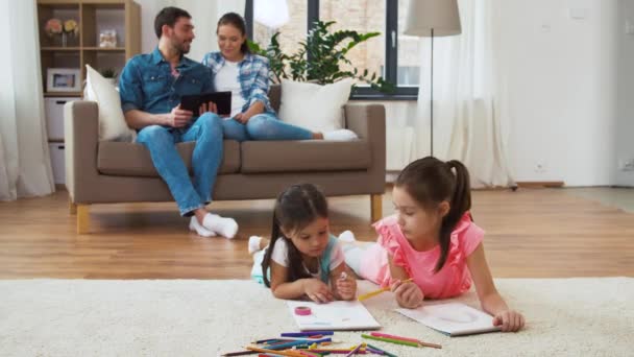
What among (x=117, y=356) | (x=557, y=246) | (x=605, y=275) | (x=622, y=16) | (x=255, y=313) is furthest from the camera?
(x=622, y=16)

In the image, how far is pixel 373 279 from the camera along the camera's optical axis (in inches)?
85.9

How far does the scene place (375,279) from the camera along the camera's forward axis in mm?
2168

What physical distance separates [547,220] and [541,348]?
2174mm

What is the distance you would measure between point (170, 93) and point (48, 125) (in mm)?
1850

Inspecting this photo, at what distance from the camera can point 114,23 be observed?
5207 mm

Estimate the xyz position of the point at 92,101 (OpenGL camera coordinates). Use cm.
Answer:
(-96, 33, -320)

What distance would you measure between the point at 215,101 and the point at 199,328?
184 centimetres

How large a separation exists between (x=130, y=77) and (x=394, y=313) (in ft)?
6.92

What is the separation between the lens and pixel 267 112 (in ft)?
12.0

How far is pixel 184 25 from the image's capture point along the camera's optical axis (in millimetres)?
3498

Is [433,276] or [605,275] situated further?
[605,275]

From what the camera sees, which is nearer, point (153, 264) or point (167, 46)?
point (153, 264)

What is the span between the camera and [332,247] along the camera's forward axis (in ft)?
6.39

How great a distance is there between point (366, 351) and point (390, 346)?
0.21ft

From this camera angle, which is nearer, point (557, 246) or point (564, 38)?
point (557, 246)

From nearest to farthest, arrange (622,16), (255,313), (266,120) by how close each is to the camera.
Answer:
(255,313), (266,120), (622,16)

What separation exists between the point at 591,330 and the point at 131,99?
2408 mm

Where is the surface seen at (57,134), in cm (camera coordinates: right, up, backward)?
(-173, 30, -503)

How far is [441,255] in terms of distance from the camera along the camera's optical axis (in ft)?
6.00

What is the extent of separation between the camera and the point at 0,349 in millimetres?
1528

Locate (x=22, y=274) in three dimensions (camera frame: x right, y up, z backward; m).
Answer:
(-0.92, -0.30, -2.33)

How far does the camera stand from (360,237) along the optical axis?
3.07 meters
